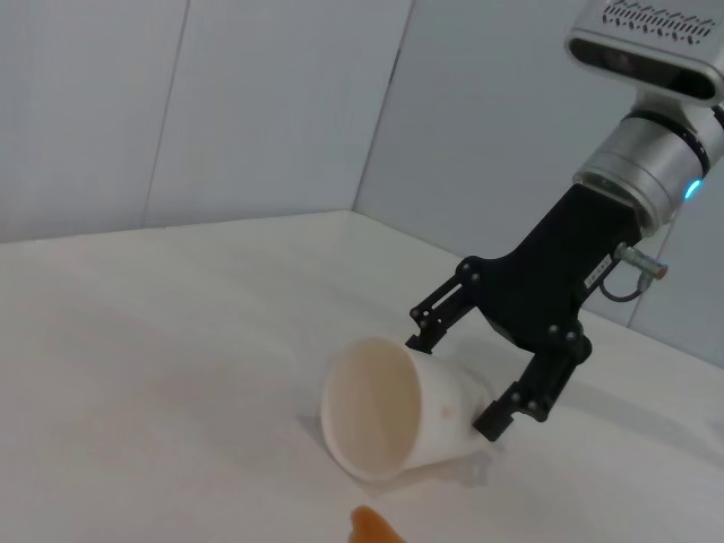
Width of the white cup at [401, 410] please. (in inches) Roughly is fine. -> Approx. 3 inches
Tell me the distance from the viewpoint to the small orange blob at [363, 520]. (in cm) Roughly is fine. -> Approx. 32 centimeters
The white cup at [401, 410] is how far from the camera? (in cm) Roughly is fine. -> Approx. 36 centimeters
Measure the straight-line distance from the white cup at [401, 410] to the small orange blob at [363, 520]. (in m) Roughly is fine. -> Approx. 0.06 meters
